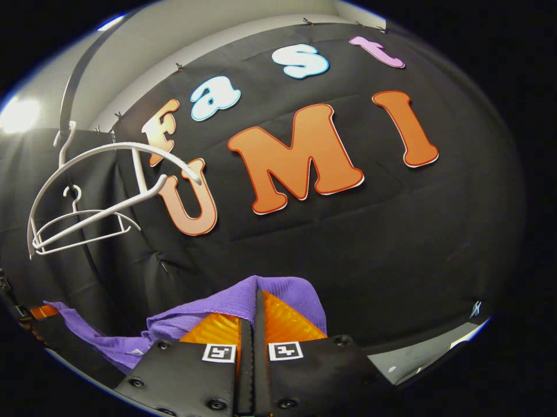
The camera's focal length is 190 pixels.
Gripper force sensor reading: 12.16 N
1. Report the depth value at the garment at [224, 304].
104 millimetres
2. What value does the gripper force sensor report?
12.16 N
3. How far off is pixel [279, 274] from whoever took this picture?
679 millimetres
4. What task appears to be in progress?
Possibly hanging up a purple garment.
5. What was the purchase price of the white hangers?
The photo cannot show that.
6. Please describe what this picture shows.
A wide-angle view shows a gripper holding a purple cloth before a black backdrop bearing the letters "Fast UMI", with white hangers on the left.
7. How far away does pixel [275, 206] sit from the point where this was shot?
630 millimetres
